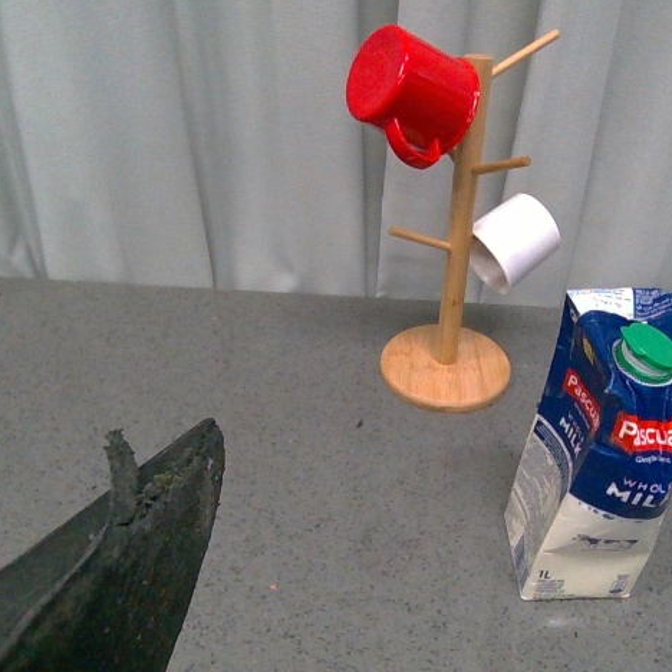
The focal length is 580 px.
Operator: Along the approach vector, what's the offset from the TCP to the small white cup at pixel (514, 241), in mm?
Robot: 393 mm
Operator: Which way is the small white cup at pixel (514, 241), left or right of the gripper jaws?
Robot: right
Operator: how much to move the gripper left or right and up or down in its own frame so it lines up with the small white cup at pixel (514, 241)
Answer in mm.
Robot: right by 86 mm, then down by 110 mm
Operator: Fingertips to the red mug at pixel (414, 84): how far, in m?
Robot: 0.328 m
